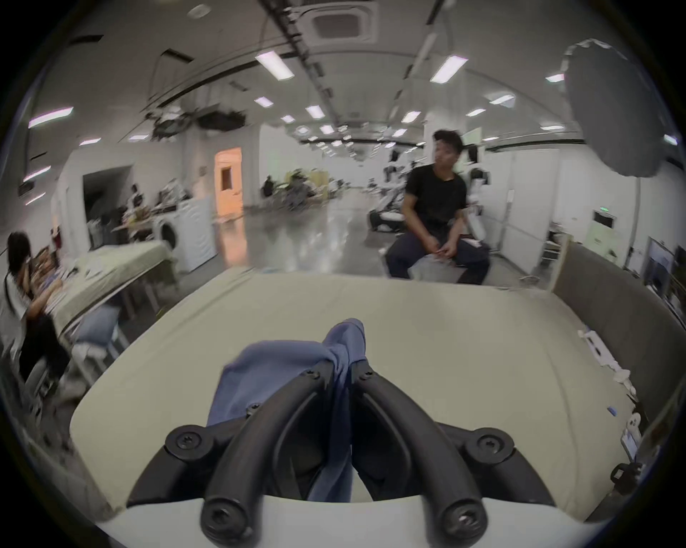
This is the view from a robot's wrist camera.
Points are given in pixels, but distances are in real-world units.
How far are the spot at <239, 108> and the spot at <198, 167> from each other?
roughly 2351 mm
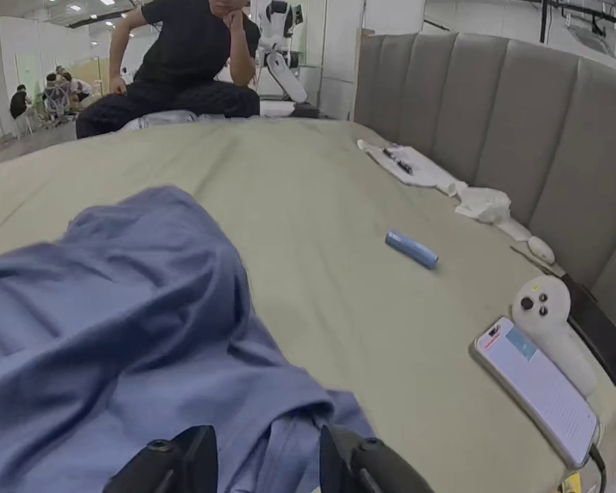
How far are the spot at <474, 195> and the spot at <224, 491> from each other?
roughly 525 mm
